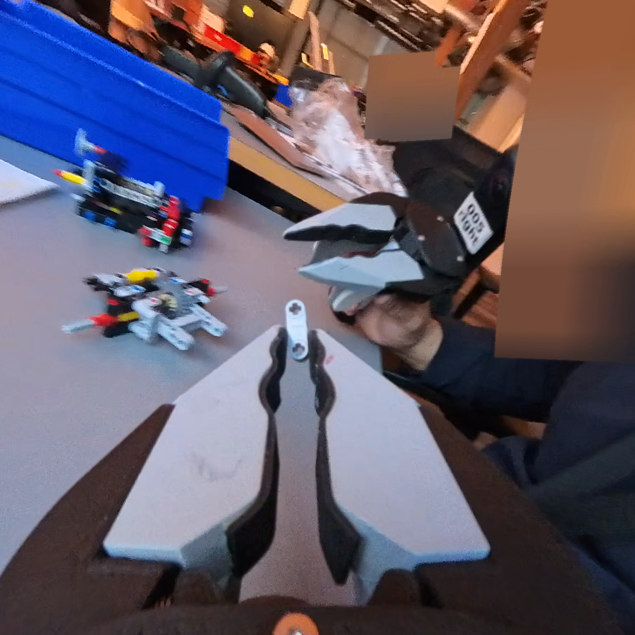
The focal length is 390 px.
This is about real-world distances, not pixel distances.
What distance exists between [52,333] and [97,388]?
0.05 meters

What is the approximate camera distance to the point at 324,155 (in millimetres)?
867

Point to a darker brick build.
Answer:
(132, 205)

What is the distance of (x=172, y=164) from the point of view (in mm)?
450

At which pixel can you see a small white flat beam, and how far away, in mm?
(296, 330), 141 mm

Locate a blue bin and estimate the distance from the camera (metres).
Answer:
(46, 69), 0.382 metres

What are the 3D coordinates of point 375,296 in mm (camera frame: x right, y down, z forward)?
(48, -15, 344)

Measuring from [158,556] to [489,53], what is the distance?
4.24 metres

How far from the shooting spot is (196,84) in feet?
2.86

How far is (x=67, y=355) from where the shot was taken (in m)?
0.21

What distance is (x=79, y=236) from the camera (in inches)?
12.50

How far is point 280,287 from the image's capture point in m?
0.43

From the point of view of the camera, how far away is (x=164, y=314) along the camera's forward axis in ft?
0.87

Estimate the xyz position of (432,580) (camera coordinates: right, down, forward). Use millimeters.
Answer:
(18, 41, 56)

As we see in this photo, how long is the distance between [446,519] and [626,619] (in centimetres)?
19.4

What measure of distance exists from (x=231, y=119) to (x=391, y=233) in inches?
22.74

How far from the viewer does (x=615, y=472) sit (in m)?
0.22
